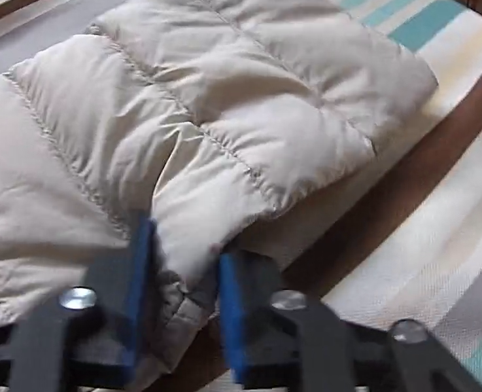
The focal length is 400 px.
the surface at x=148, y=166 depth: 122 millimetres
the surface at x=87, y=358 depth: 66 millimetres
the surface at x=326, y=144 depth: 128 millimetres
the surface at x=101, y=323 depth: 74 millimetres
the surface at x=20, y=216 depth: 113 millimetres
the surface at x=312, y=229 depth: 141 millimetres
